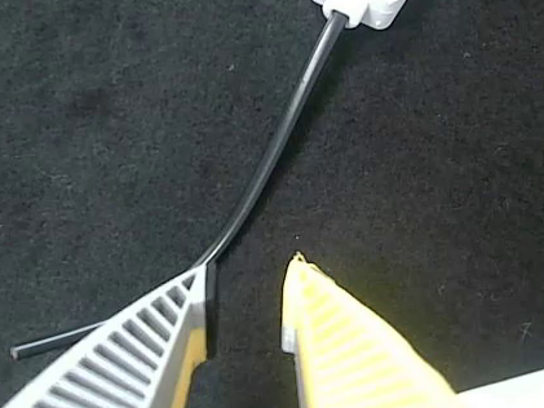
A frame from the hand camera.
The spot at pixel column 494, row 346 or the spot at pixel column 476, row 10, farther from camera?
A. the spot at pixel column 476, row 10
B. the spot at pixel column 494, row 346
A. the spot at pixel column 476, row 10

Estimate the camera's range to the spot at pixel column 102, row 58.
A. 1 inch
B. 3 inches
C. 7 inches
C. 7 inches

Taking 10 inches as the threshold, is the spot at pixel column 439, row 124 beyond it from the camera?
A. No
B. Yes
A. No

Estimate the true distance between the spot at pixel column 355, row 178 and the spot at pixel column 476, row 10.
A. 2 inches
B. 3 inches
B. 3 inches

